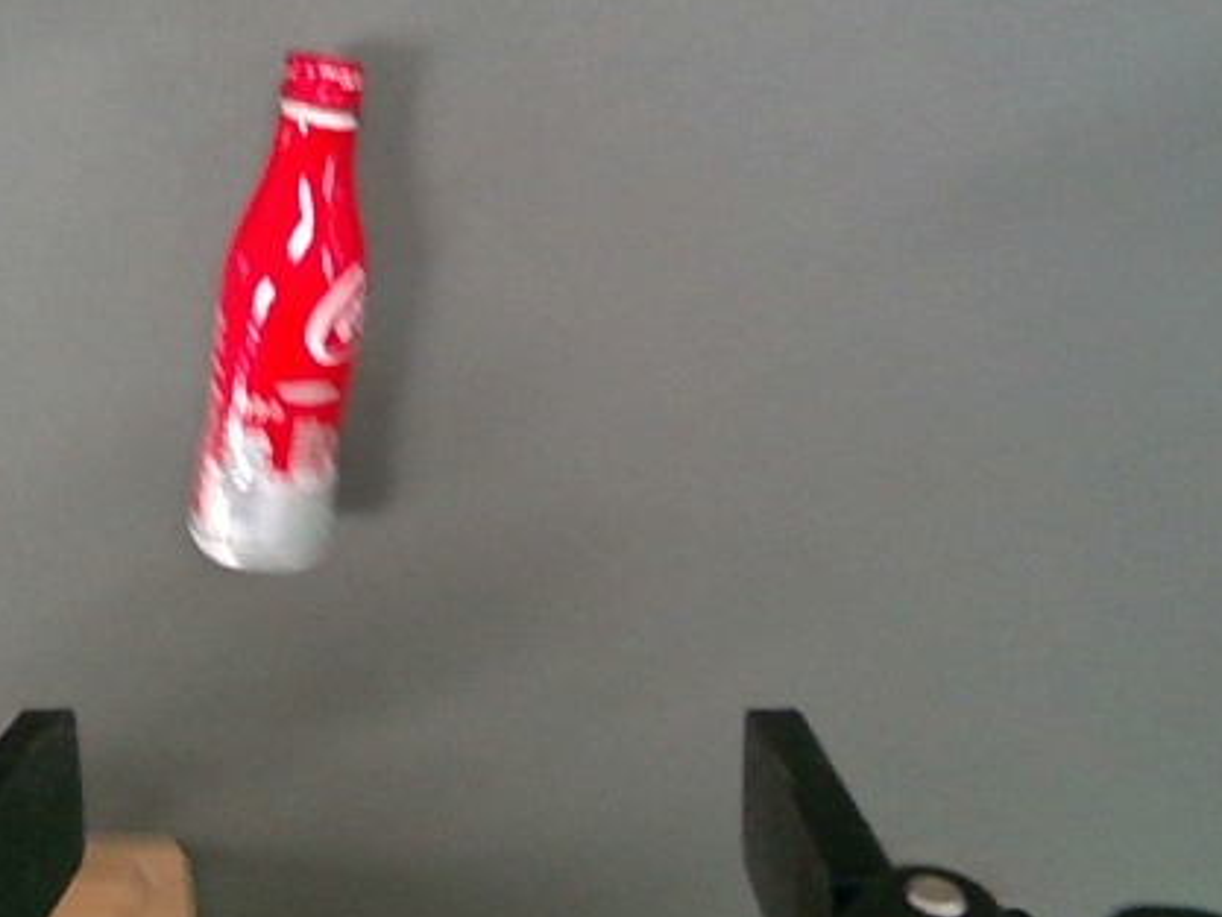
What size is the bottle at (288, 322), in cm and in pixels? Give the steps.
Physical size ≈ 18.8 cm
Endpoints: (250, 570), (329, 58)
Size in pixels = √((329 − 250)² + (570 − 58)²) = 518 px
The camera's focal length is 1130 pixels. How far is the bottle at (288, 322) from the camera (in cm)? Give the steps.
Depth = focal length × physical size ÷ size in pixels = 1130 × 18.8 ÷ 518 = 41.0 cm
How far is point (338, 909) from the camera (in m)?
0.52
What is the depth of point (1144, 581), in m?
0.47
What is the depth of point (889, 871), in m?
0.10
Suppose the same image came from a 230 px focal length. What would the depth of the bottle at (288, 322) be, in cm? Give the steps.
Depth = focal length × physical size ÷ size in pixels = 230 × 18.8 ÷ 518 = 8.3 cm
